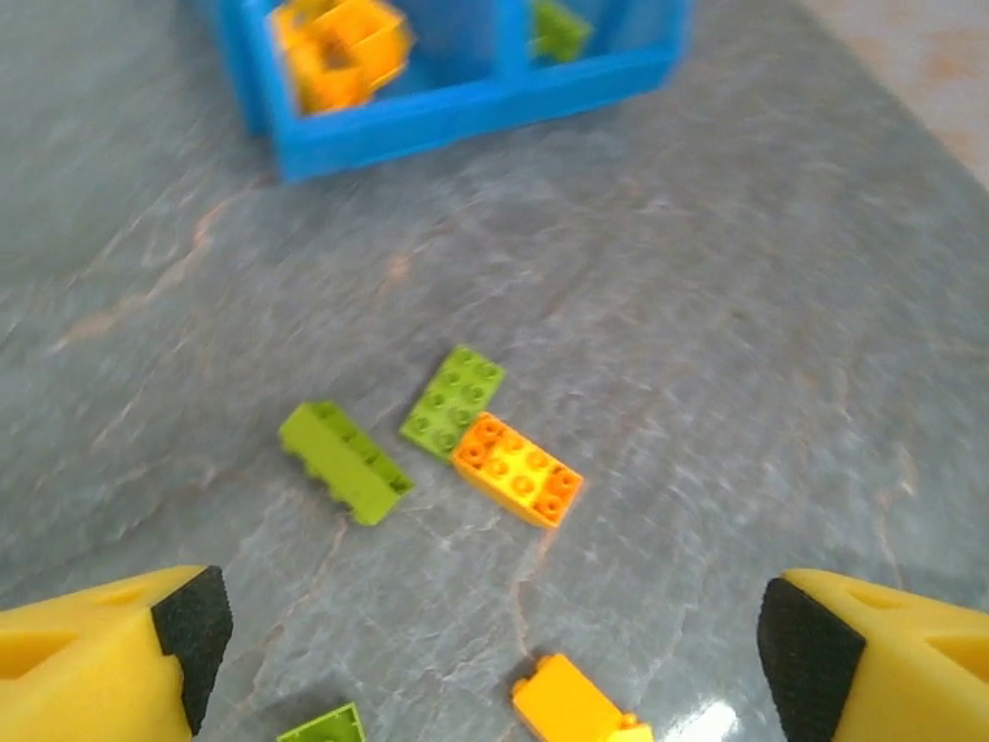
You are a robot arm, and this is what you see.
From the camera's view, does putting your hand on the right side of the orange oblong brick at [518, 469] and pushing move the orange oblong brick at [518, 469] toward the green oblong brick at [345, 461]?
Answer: yes
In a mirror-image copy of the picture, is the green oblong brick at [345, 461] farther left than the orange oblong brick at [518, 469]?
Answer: no
